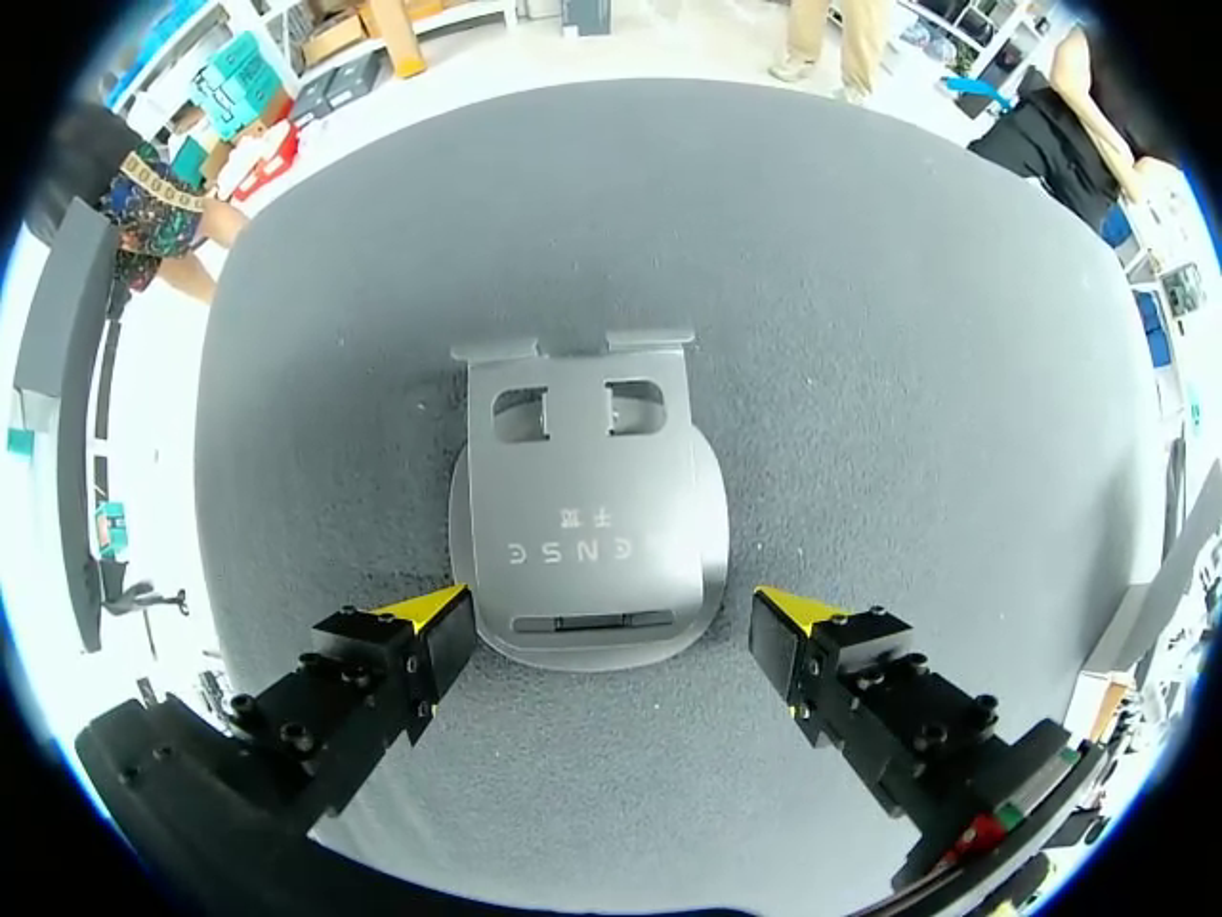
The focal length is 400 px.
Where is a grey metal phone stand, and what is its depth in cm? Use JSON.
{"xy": [587, 526], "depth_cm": 9.8}
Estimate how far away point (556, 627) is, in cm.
9.7
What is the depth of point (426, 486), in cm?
11.7
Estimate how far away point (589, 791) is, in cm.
10.7
